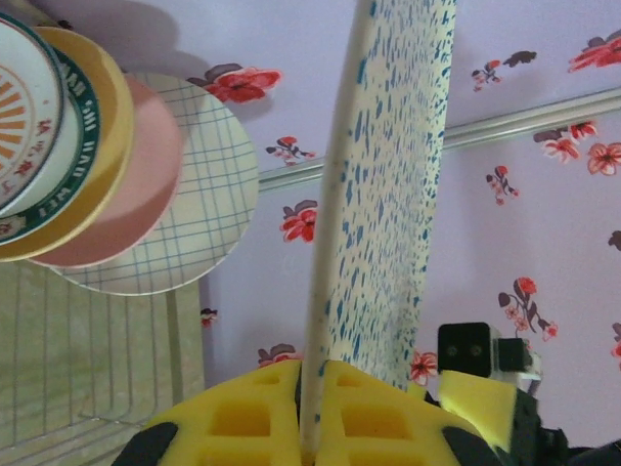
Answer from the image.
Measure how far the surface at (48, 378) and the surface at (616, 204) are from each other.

The distance of the surface at (48, 378) from the surface at (616, 204) is about 82.7cm.

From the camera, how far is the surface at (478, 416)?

The range from the camera to the surface at (478, 416) is 19.6cm.

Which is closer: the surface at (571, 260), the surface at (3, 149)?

Looking at the surface at (571, 260) and the surface at (3, 149), what sits nearer the lens is the surface at (3, 149).

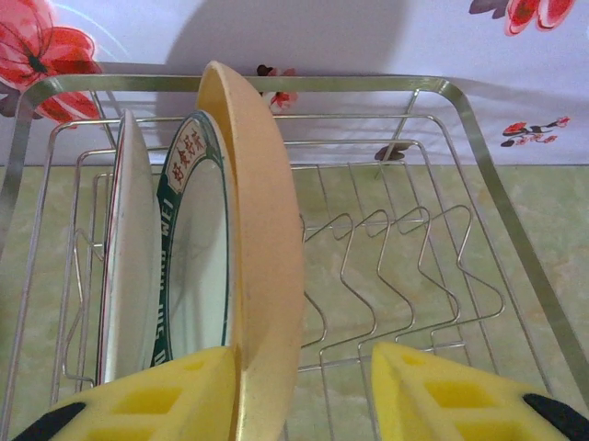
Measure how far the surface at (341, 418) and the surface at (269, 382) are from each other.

The distance of the surface at (341, 418) from the surface at (269, 382) is about 19.7cm.

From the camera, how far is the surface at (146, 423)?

The range from the camera to the surface at (146, 423) is 5.9cm.

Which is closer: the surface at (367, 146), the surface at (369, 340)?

Looking at the surface at (367, 146) and the surface at (369, 340), what sits nearer the lens is the surface at (369, 340).

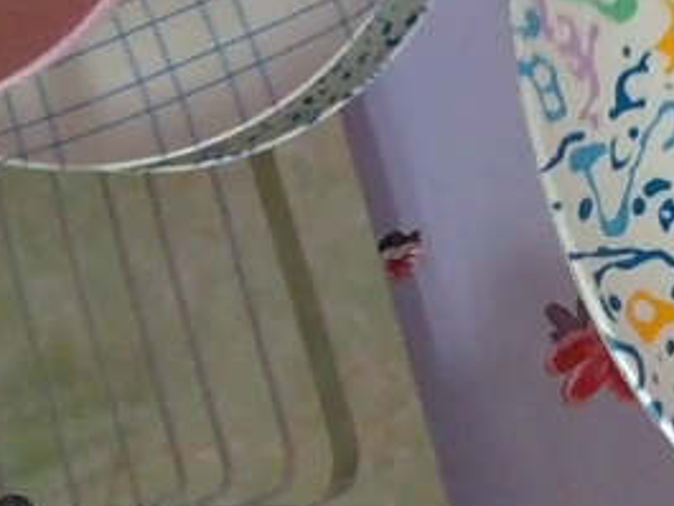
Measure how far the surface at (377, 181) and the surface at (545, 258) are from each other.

The distance of the surface at (377, 181) from the surface at (545, 258) is about 15.1cm.

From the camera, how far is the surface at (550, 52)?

The range from the camera to the surface at (550, 52) is 15.6cm.

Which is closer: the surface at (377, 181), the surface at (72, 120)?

Looking at the surface at (377, 181) and the surface at (72, 120), what sits nearer the lens is the surface at (72, 120).

